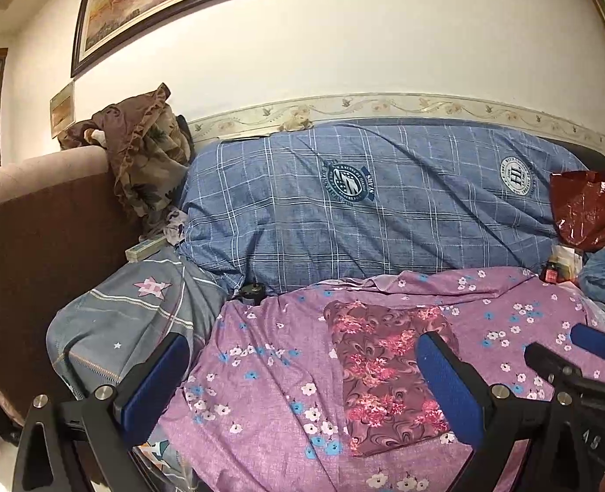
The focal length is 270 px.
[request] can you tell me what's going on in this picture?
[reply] a robot gripper is in front of a sofa or bed draped with patterned covers, with a folded flowery cloth lying on it and a pale wall behind.
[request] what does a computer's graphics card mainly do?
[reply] it handles drawing the images and video that show up on the screen.
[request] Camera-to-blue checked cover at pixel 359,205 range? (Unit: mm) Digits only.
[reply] 683
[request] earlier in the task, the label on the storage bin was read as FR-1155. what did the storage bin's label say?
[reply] the label said FR-1155.
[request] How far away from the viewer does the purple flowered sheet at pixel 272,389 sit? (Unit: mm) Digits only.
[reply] 390
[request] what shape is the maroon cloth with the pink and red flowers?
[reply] it's roughly rectangular.
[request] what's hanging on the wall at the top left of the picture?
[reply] it's a framed picture with a dark frame.
